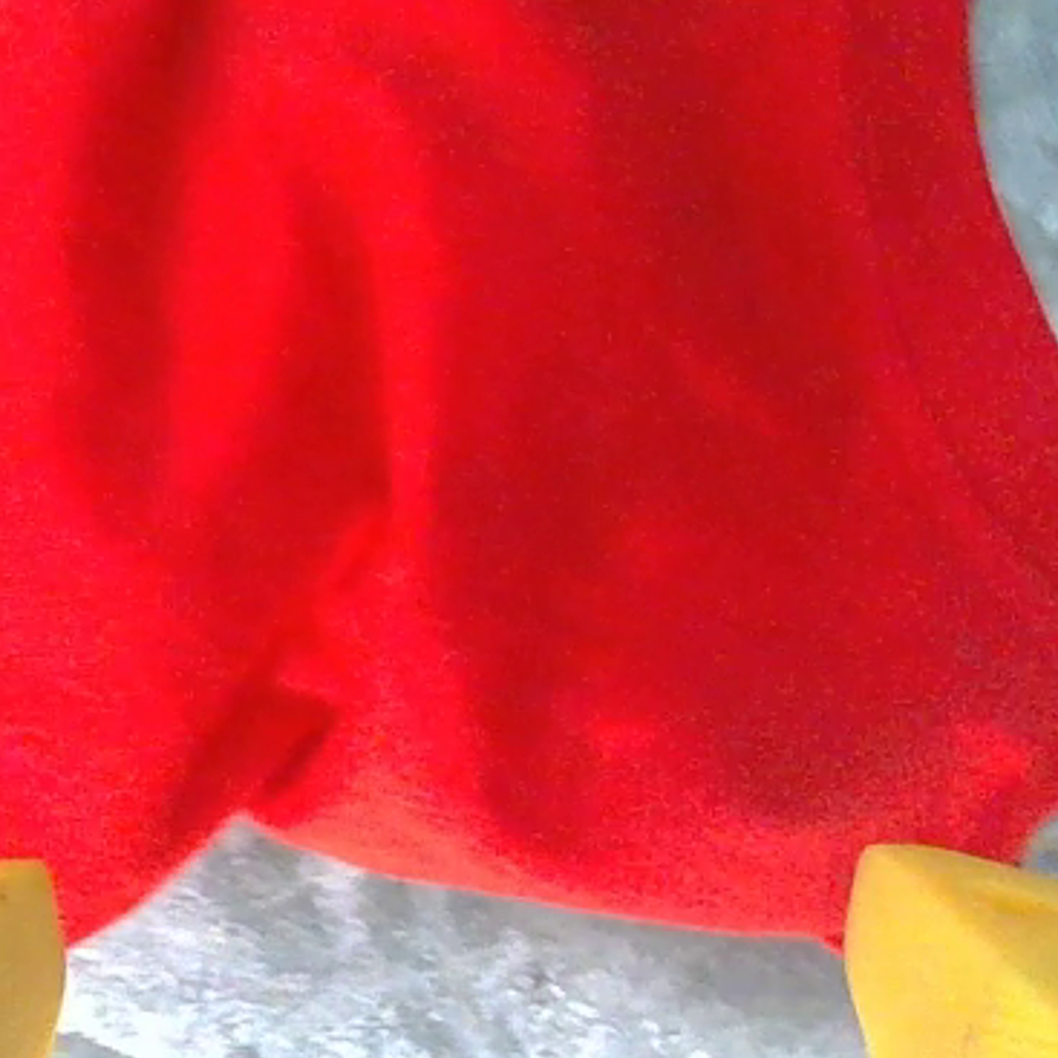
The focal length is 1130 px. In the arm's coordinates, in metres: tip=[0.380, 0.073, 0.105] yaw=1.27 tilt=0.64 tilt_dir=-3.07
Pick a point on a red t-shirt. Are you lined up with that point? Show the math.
Red t-shirt: at (338, 315)
Where the gripper would land if lowered vertically: (568, 811)
Gap right in the image ≈ -0.027 m
Gap up in the image ≈ 0.067 m
Image right, in the arm's axes = (cos(yaw), sin(yaw)) = (cos(1.27), sin(1.27)) = (0.296, 0.955)
Image up, in the arm's axes = (-sin(yaw), cos(yaw)) = (-0.955, 0.296)
Move = gap right × image right + gap up × image up = -0.027 × (0.296, 0.955) + 0.067 × (-0.955, 0.296) = (-0.072, -0.006) m
Target = tip + move = (0.380, 0.073) + (-0.072, -0.006) = (0.308, 0.067) m
Length of the move = √((-0.072)² + (-0.006)²) = 0.072 m
Lined up (within 0.02 m)? 0.072 ≥ 0.02, so no
